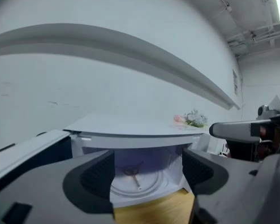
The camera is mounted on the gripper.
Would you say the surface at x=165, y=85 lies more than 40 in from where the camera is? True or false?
False.
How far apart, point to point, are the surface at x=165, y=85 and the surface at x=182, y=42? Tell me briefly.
Close to 17 in.
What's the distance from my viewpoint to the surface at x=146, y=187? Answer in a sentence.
It's roughly 9 in from the lens.
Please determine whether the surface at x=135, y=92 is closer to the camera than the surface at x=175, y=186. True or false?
False.
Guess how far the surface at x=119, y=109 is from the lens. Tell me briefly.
24 in, roughly.
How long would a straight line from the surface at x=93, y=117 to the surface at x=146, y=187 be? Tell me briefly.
Just about 11 in.
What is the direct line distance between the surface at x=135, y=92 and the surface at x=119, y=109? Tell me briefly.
Straight line: 7 in.
